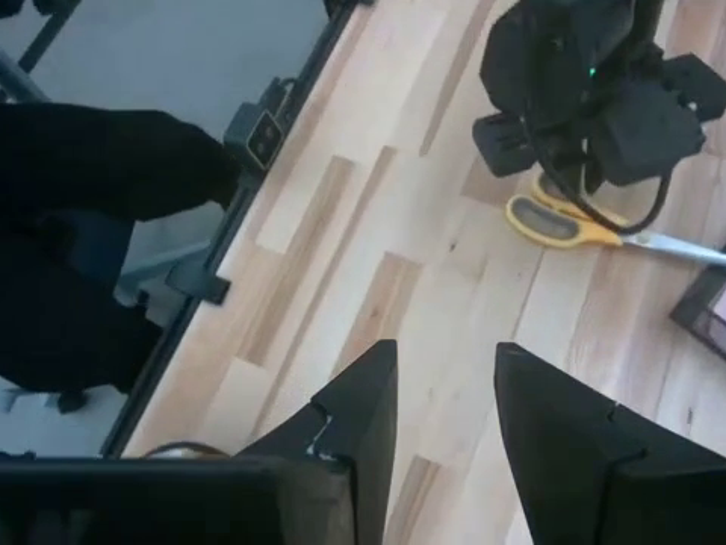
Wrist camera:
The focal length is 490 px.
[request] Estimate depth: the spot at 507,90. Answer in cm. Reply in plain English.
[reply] From the lens, the spot at 507,90 is about 27.9 centimetres away.
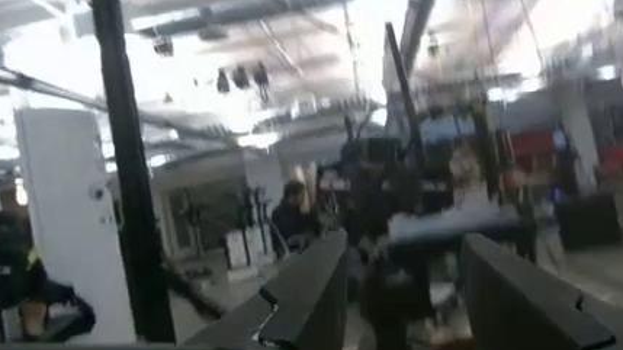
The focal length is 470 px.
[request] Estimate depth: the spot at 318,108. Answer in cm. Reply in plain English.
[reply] From the lens, the spot at 318,108 is about 466.0 centimetres away.
